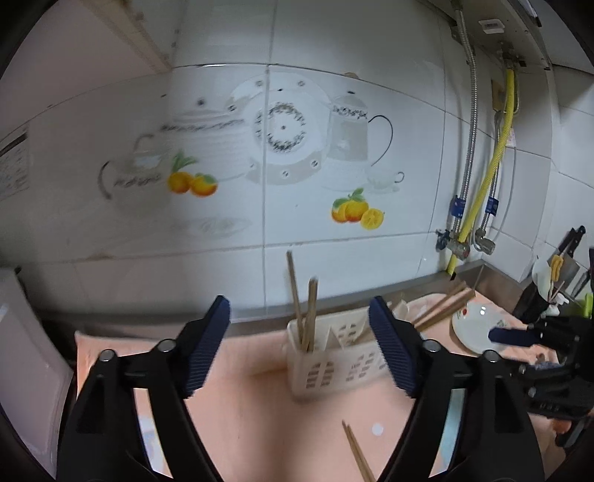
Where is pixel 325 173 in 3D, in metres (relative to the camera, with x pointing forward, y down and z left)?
(0.306, -0.091, -0.035)

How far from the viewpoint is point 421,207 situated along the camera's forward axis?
1.262ft

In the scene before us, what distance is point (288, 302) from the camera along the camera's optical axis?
14.77 inches

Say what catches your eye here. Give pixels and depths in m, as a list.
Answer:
- plate [473, 326]: 0.426 m
- peach cloth [253, 415]: 0.272 m
- holder [336, 356]: 0.259 m

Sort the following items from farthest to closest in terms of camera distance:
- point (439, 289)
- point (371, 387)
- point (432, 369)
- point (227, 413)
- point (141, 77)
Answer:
1. point (439, 289)
2. point (371, 387)
3. point (227, 413)
4. point (141, 77)
5. point (432, 369)

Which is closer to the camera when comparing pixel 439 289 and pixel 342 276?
pixel 342 276

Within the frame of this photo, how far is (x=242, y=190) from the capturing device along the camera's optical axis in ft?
0.925

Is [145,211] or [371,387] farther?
[371,387]

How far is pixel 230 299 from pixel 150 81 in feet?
1.104

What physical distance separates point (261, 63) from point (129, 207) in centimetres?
25.2

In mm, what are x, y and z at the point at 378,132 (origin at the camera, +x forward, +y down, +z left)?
(302, -161, -118)

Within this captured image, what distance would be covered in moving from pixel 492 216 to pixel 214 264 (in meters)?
0.727

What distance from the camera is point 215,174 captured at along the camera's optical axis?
262 millimetres

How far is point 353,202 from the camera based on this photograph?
33.7 cm

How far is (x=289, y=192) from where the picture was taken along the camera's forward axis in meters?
0.302

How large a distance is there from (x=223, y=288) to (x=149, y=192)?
17.8cm

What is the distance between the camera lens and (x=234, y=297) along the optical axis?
34.1 cm

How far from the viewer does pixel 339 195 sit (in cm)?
32.6
